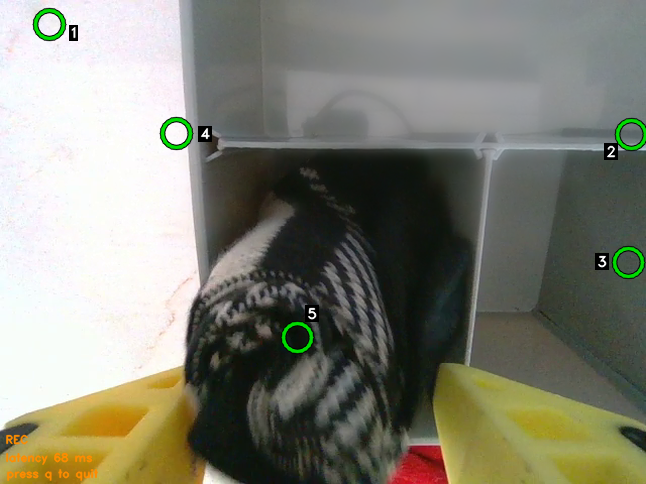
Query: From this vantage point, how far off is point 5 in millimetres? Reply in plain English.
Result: Close to 69 mm.
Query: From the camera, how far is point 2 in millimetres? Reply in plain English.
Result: The depth is 160 mm.
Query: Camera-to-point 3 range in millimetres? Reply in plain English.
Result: The depth is 131 mm.
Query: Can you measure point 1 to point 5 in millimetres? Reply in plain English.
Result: Just about 163 mm.
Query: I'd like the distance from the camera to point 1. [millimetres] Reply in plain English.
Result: 150 mm.
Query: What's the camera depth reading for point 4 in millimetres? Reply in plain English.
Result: About 160 mm.
